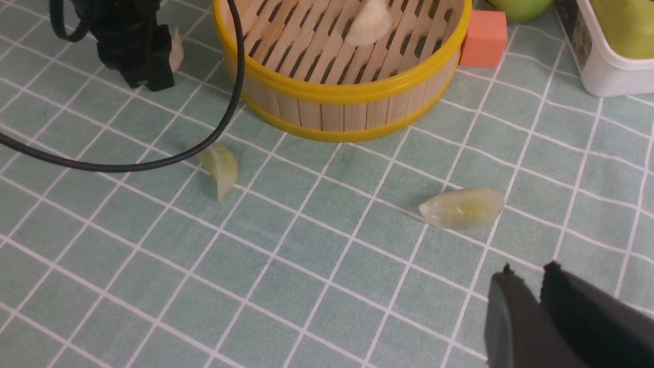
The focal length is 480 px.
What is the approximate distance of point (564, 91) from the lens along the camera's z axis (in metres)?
0.44

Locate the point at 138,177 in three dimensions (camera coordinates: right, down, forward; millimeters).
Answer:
(-158, -5, 415)

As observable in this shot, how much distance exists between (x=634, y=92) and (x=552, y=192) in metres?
0.13

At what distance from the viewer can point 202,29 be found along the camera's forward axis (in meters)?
0.50

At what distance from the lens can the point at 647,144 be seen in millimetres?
413

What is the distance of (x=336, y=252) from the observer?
37.5cm

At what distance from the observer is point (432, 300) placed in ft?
1.16

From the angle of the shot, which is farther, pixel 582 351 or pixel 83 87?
pixel 83 87

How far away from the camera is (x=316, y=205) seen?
395 millimetres

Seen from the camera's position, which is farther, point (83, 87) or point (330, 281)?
point (83, 87)

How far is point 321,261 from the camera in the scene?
37.2 centimetres

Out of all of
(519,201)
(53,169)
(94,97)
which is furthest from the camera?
(94,97)

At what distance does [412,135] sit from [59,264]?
304 mm

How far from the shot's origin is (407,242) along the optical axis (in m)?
0.38

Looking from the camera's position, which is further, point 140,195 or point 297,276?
point 140,195

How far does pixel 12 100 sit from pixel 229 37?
22.5cm

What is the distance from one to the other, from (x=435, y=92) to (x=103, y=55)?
0.27m

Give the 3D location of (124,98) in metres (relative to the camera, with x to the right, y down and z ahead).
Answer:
(-0.187, -0.079, 0.458)

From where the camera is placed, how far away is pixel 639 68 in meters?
0.39

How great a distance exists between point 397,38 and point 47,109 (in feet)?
1.07

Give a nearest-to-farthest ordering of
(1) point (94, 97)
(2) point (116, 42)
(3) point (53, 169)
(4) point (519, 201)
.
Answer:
(2) point (116, 42) < (4) point (519, 201) < (3) point (53, 169) < (1) point (94, 97)

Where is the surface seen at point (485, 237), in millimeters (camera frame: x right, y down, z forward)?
(124, 42, 376)

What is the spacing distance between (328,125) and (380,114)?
0.145 ft
